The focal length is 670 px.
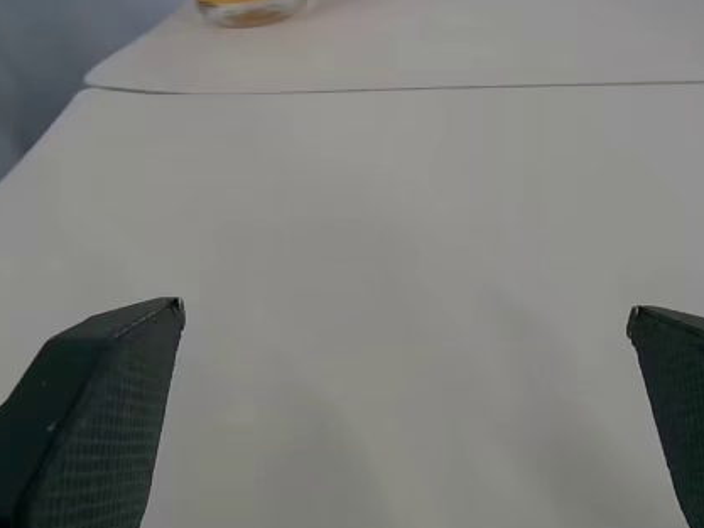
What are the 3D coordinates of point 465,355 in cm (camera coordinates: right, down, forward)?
(2.9, 2.3, 16.7)

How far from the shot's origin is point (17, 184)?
0.29 meters

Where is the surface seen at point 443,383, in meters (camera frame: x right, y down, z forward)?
(0.022, 0.029, 0.160)

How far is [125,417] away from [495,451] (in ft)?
0.30

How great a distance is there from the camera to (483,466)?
14.1 centimetres

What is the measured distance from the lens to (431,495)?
13.7 centimetres

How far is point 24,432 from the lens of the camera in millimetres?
62

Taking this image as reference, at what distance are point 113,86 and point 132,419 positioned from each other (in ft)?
1.09

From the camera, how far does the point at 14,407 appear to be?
6.6 centimetres

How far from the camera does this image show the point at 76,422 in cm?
6.4

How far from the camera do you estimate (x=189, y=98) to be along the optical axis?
1.138 ft

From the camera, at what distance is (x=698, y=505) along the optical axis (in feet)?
0.26

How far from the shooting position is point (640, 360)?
0.10 m

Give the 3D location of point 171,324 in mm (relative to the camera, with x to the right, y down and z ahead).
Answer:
(-26, 9, 96)
